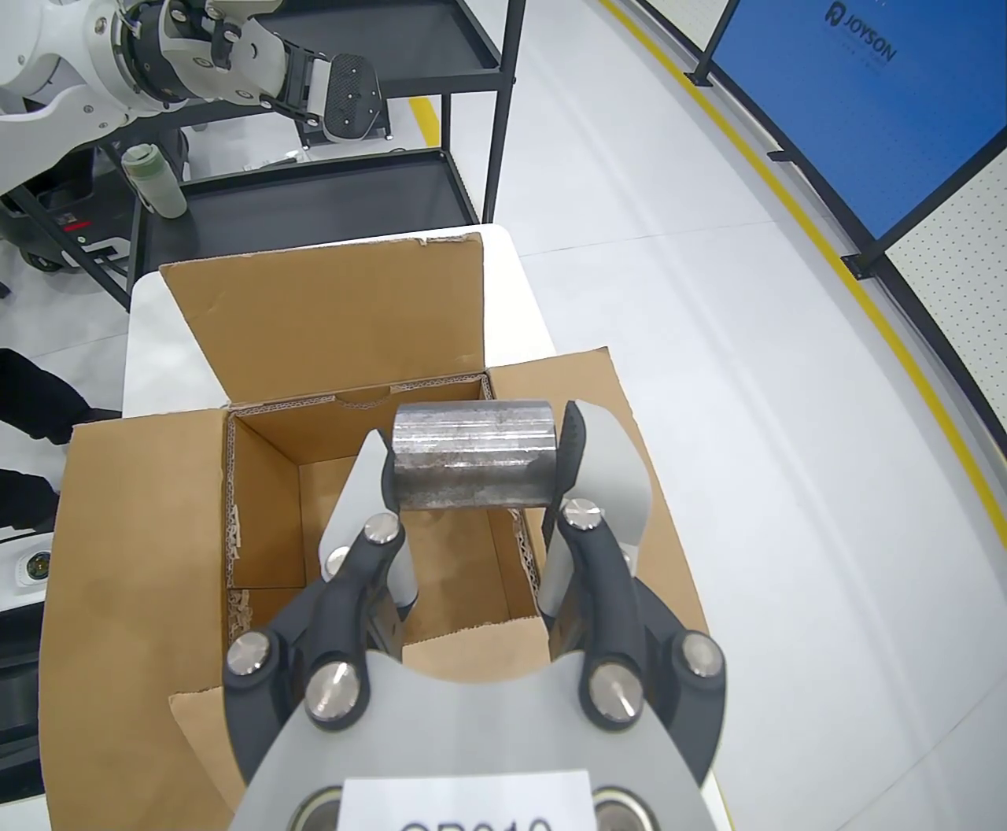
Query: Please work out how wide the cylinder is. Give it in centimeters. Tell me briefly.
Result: Roughly 3.3 centimetres.
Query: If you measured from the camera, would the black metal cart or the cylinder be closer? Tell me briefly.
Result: Should be the cylinder.
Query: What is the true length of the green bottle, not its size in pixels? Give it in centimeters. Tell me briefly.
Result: Approximately 16.5 centimetres.
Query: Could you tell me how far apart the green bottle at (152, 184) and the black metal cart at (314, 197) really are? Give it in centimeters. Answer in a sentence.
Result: I get 33.0 centimetres.
